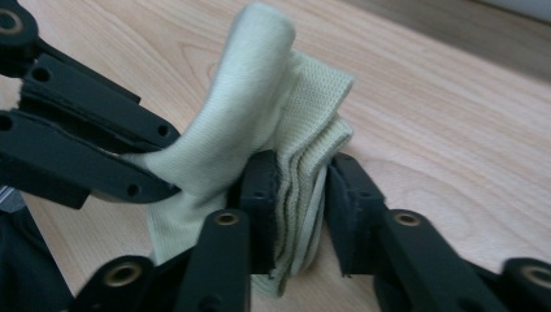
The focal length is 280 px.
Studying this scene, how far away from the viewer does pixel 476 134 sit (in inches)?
4.27

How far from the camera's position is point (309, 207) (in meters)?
0.087

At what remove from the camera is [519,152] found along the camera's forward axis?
10.2 centimetres

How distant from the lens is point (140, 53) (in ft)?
0.589

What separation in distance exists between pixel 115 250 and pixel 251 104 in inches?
4.42

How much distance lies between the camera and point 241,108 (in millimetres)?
65

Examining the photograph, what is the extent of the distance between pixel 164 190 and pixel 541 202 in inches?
4.73

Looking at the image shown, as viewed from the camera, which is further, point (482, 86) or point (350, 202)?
point (482, 86)

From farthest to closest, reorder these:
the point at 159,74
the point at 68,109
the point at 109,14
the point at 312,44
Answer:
the point at 109,14 → the point at 159,74 → the point at 312,44 → the point at 68,109

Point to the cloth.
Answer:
[260, 122]

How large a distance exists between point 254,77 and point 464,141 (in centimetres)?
9.0

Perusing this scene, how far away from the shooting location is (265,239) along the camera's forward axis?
6.9 cm

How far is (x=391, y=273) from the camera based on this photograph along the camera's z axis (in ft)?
0.206

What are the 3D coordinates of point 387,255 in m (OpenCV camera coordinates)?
(0.026, 0.023, 0.064)

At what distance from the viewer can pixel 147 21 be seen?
19.0 centimetres

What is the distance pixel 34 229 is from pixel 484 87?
11.89 inches

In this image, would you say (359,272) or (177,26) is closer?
(359,272)

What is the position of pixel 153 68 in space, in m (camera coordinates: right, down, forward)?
(-0.073, -0.053, 0.171)
